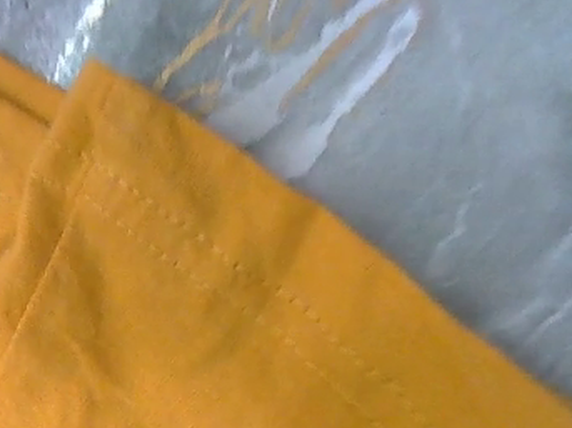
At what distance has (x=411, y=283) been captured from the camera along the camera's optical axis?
106 millimetres

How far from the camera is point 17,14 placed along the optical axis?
11.7 centimetres

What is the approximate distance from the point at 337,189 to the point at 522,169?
0.091ft

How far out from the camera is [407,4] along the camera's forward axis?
10.7 centimetres

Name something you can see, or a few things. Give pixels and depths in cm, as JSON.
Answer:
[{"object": "stitched hem", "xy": [205, 270], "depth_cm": 11.2}]

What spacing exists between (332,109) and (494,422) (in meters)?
0.06

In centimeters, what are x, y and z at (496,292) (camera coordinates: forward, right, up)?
(10.7, 3.2, -1.2)

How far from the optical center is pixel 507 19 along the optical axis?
10.5cm

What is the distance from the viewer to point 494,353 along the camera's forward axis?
105mm

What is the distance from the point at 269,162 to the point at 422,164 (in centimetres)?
2.4

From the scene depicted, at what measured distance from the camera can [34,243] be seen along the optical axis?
117mm

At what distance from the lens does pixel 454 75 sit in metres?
0.11

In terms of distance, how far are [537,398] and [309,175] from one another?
5.0 centimetres

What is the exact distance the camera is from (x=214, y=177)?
111 millimetres

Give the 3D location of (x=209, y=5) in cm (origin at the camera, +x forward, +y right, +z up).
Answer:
(11.2, -1.3, 3.5)
